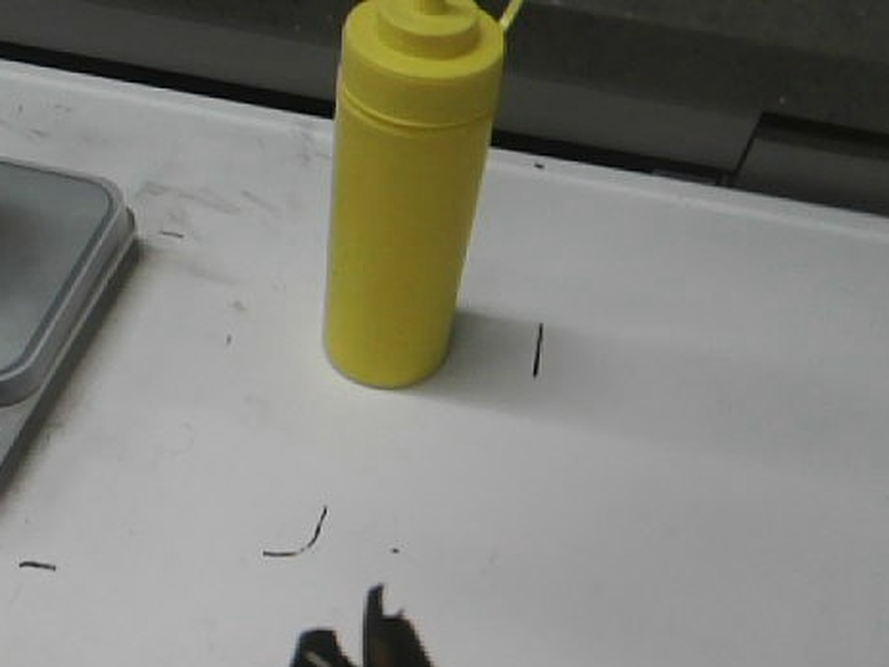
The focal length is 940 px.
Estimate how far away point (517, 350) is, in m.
0.487
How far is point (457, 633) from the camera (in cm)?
38.2
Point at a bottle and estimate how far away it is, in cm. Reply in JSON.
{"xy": [417, 95], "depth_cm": 33.8}
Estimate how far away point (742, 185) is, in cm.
58.7
